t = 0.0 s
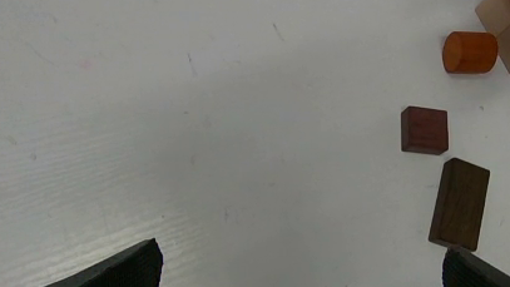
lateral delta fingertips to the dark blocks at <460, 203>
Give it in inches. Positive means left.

-3.9

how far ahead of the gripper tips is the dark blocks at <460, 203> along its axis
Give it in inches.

4.9

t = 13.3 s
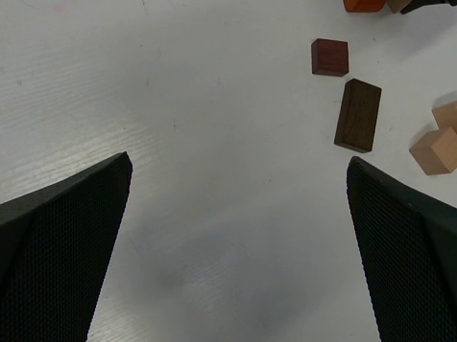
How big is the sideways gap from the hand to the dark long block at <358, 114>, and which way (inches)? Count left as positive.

-3.8

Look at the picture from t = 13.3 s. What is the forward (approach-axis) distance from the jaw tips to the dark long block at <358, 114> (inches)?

5.0

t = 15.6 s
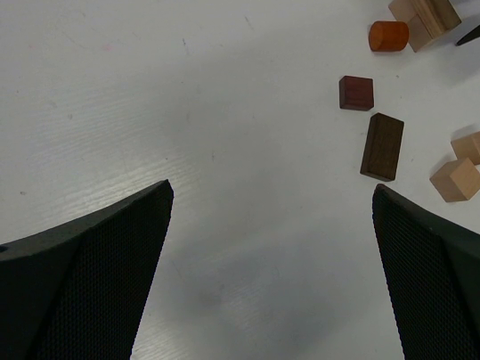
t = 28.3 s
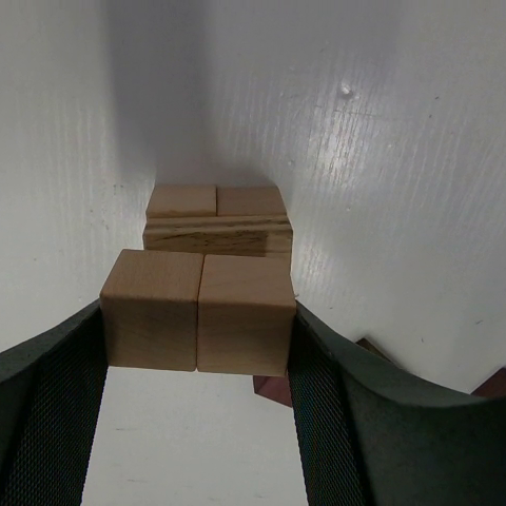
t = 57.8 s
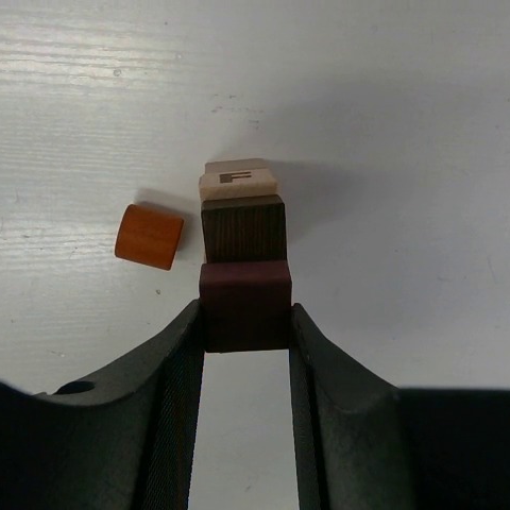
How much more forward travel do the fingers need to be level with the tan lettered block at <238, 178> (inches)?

1.9

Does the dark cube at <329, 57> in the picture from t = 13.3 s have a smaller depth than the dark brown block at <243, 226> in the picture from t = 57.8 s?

no

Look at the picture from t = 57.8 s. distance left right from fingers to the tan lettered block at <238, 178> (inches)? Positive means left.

0.2

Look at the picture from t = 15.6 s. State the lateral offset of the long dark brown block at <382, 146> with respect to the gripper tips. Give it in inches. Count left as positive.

-3.8

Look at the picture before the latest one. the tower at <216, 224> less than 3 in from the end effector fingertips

yes

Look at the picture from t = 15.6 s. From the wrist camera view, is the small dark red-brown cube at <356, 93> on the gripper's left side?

no

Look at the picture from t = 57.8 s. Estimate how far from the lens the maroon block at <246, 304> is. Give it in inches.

5.3

